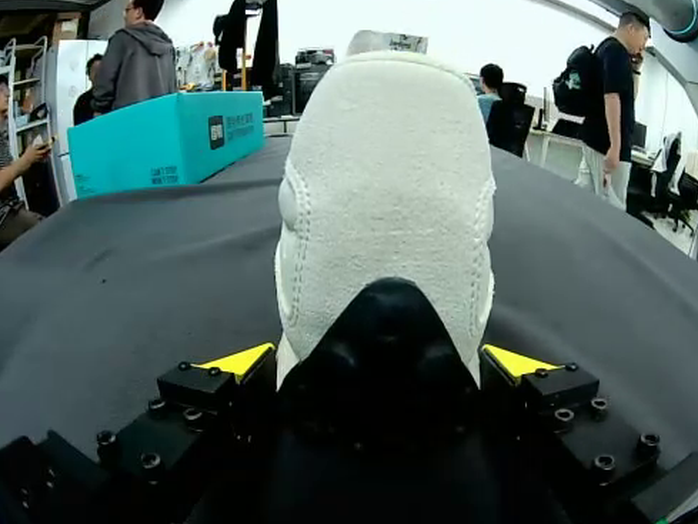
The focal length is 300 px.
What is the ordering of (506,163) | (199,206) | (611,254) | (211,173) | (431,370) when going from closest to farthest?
(431,370) < (611,254) < (199,206) < (211,173) < (506,163)

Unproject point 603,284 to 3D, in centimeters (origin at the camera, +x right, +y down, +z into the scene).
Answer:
(19.2, 2.3, 17.0)

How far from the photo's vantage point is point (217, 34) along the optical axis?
1869 mm

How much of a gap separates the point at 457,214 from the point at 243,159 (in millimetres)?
566

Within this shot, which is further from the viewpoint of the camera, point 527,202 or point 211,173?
point 211,173

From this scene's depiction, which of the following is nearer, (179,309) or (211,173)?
(179,309)

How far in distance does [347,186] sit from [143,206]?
380 mm

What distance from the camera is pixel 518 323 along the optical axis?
5.87 inches

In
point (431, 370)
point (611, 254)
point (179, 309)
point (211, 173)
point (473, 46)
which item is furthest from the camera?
point (473, 46)

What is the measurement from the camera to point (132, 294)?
172mm

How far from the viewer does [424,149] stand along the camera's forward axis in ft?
0.247

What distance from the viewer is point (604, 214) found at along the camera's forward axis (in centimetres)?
29.8

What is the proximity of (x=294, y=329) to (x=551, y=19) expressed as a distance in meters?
4.132

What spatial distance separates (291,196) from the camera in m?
0.083

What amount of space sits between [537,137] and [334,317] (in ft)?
11.208

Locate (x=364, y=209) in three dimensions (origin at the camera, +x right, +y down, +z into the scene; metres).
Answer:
(0.004, -0.014, 0.077)

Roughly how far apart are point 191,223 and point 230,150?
29.0cm

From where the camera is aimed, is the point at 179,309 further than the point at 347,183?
Yes

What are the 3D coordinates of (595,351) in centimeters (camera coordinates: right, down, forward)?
(13.3, 5.4, 11.9)

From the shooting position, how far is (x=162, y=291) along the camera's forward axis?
178 millimetres

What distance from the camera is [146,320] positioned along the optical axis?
15.2 centimetres

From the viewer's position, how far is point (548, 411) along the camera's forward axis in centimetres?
5.9

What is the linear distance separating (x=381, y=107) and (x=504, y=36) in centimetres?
362.1
